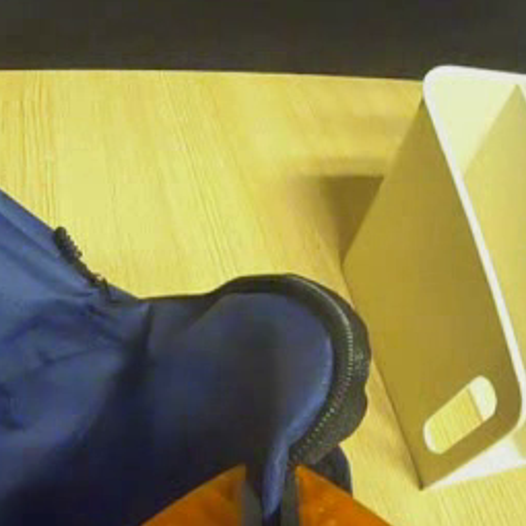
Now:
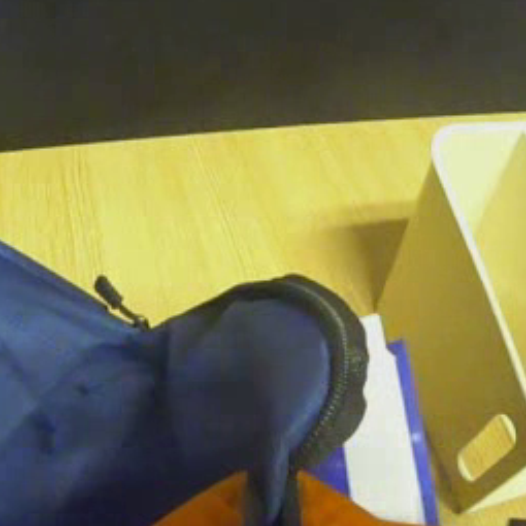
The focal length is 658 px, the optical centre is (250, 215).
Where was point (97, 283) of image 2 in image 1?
[57, 228]
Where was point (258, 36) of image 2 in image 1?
out of view
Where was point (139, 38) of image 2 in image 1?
out of view
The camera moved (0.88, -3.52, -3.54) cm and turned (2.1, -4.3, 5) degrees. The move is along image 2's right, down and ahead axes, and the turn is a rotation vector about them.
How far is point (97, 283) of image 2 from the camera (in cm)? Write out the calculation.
Match in image 1: (57, 228)
Lens distortion: too large to triangulate
Depth by eye ≈ 53.2 cm
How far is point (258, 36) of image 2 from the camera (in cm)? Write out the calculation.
Match in image 1: out of view, so can't triangulate
Depth by eye ≈ 57.5 cm
